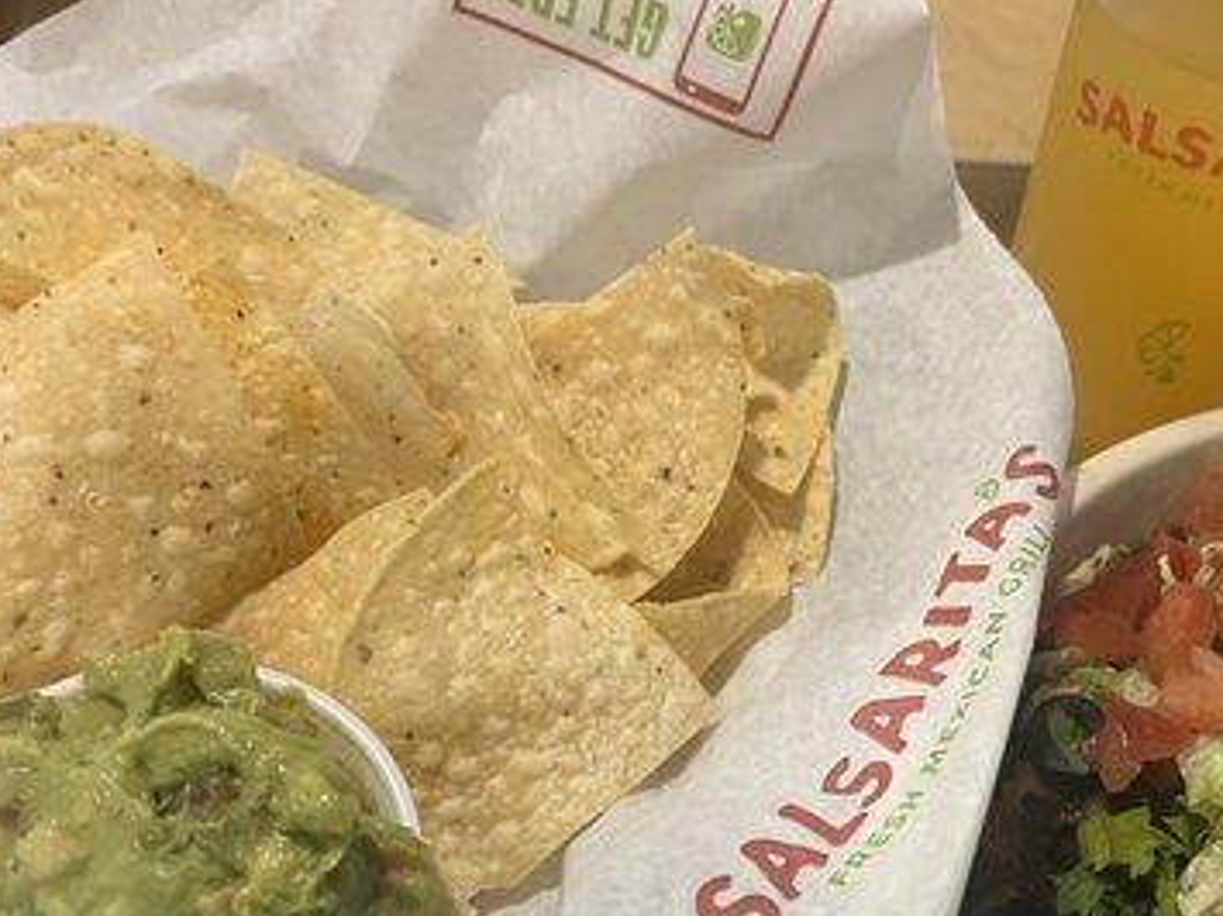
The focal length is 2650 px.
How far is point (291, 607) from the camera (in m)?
0.460
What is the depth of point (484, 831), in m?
0.450
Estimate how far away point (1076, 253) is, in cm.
52.5
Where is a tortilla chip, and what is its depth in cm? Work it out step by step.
Position in the image: (508, 687)
Edge pixels: (432, 507), (570, 835)
Size in pixels = √((570 - 432)² + (835 - 507)²) = 356 px
Actual size ≈ 6.0 cm
Depth = focal length × actual size / size in pixels = 2650 × 6.0 / 356 = 44.7 cm
